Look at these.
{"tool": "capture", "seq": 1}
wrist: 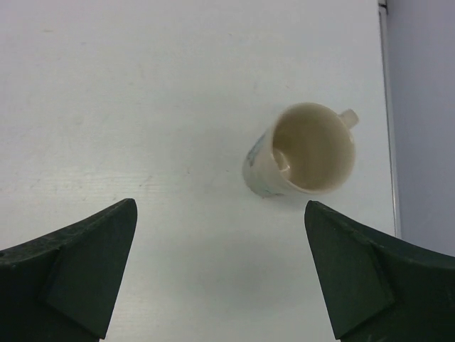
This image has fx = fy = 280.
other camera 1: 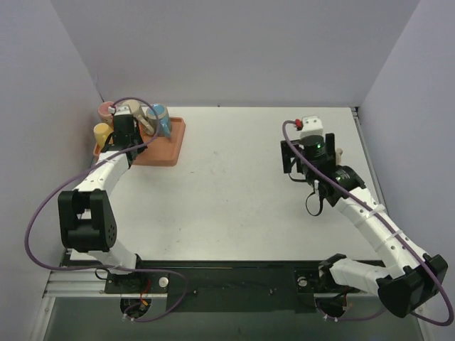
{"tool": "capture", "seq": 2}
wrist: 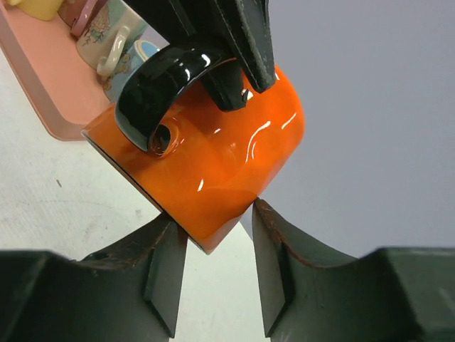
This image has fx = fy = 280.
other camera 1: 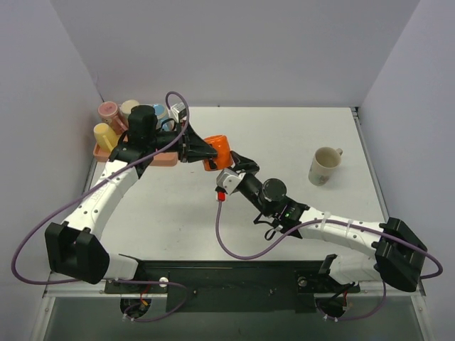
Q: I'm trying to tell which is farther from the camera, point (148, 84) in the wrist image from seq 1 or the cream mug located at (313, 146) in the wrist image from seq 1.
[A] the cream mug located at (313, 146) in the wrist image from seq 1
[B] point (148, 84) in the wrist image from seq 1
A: B
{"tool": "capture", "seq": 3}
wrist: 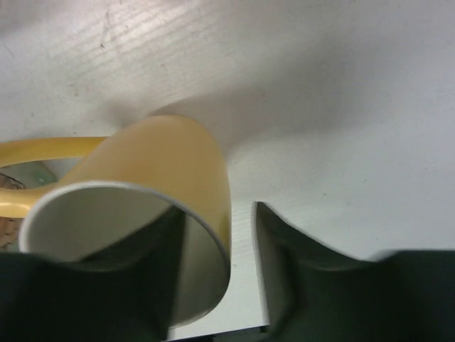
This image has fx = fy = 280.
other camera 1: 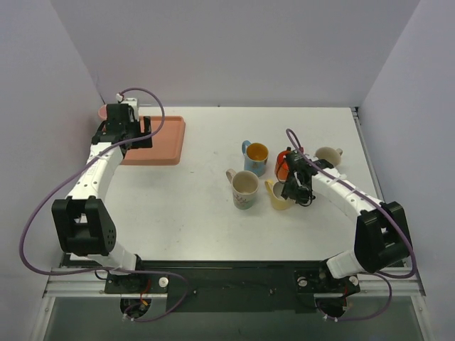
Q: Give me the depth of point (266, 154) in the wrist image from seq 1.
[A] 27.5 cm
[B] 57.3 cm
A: A
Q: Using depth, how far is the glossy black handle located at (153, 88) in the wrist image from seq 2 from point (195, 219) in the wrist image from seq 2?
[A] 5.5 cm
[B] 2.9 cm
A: A
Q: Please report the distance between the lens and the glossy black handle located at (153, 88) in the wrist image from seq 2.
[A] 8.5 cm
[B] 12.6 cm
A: A
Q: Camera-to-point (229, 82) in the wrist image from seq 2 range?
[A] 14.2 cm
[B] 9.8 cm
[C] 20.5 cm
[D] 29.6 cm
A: B
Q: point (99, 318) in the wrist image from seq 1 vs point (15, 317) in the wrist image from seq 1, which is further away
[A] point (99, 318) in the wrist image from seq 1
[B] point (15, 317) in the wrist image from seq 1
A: A
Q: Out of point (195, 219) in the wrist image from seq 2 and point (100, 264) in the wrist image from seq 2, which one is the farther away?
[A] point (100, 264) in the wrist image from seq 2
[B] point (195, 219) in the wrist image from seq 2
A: B
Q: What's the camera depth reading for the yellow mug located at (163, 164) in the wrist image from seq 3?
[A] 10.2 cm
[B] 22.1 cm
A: A
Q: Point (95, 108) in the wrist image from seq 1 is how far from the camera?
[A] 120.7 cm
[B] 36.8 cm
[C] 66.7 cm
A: B
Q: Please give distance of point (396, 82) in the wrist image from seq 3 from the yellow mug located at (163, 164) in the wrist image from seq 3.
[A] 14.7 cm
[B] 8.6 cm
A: A
